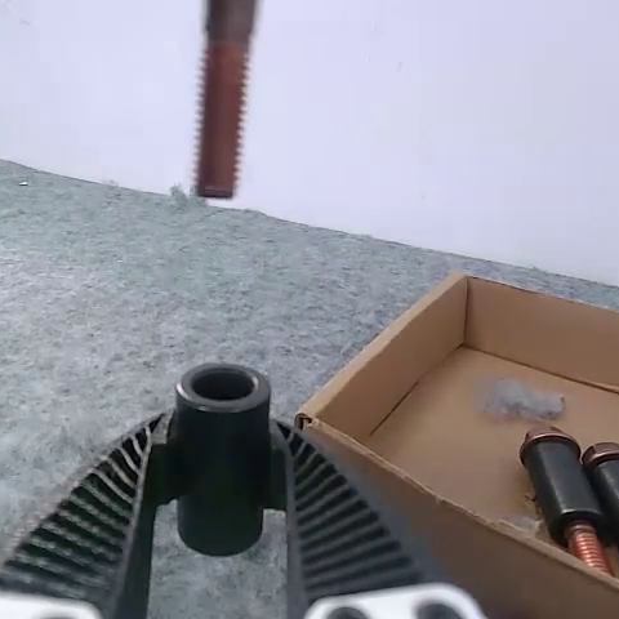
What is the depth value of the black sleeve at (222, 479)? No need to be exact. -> around 11 cm
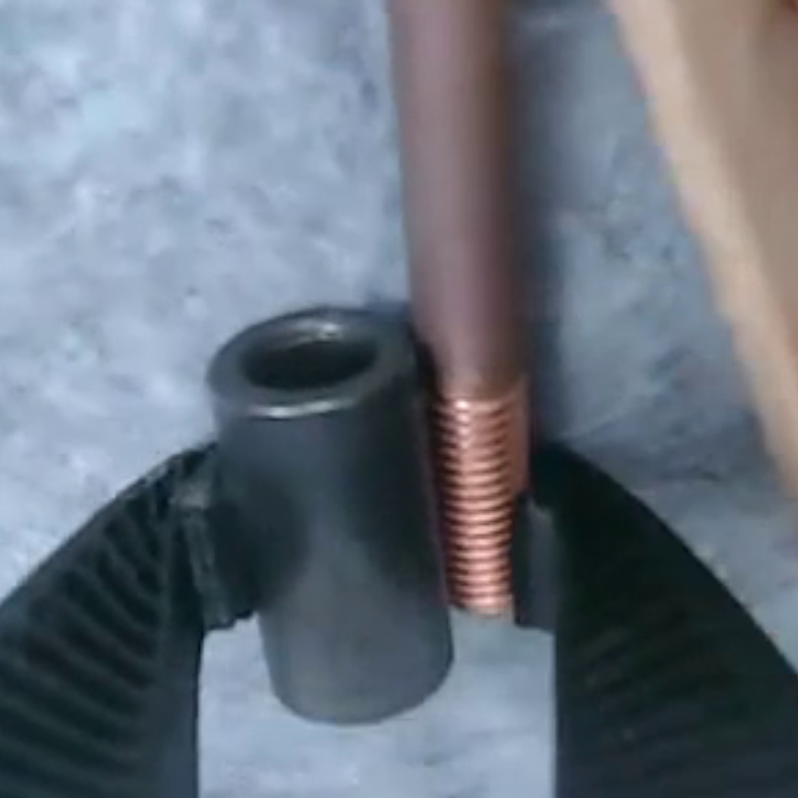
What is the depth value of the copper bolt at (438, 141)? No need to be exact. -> around 10 cm
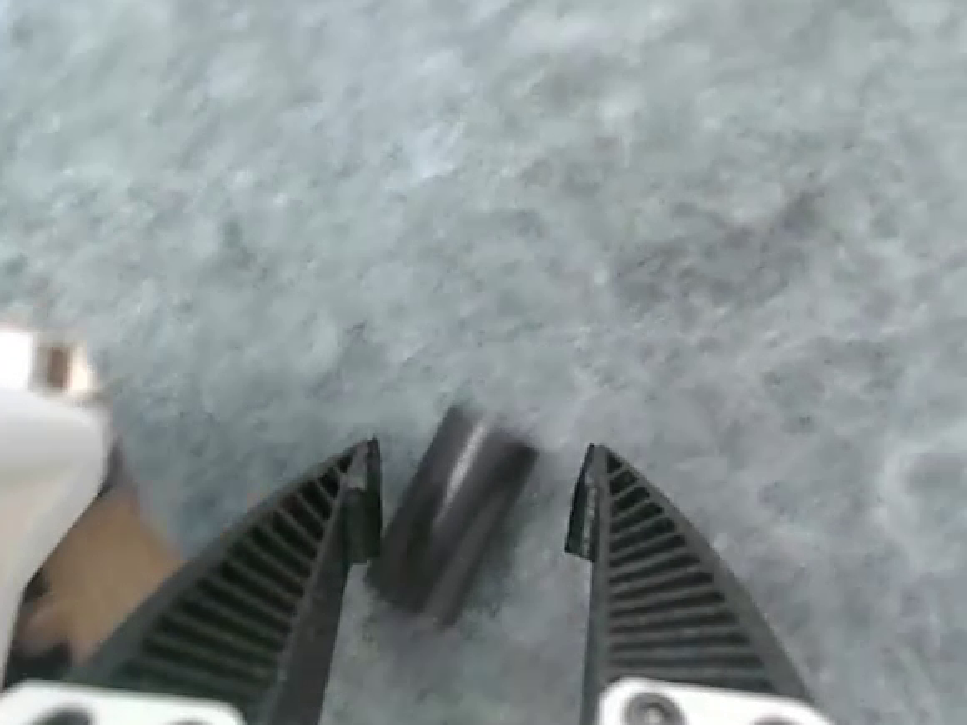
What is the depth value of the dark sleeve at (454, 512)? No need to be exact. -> around 13 cm
